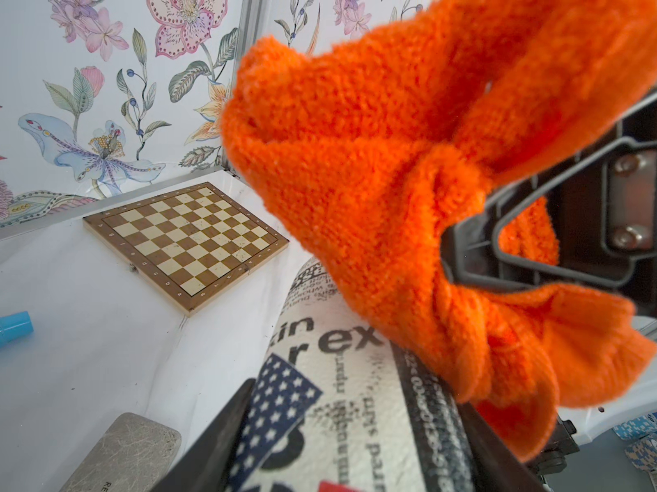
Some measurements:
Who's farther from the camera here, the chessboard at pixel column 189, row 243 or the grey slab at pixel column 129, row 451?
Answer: the chessboard
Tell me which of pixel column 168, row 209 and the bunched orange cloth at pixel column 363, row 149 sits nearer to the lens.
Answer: the bunched orange cloth at pixel column 363, row 149
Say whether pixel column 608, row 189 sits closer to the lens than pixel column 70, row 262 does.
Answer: yes
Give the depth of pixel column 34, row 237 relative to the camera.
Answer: approximately 17.1 inches
